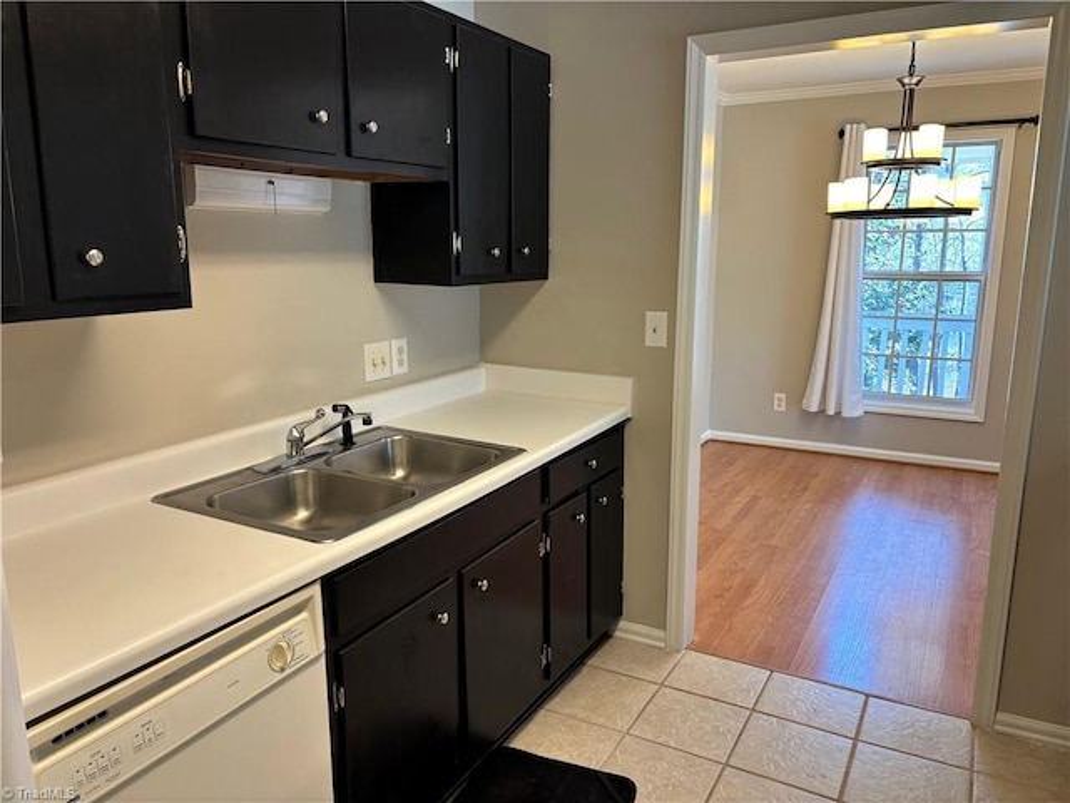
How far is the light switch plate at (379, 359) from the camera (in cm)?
260.2
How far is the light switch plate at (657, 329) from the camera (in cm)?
275.8
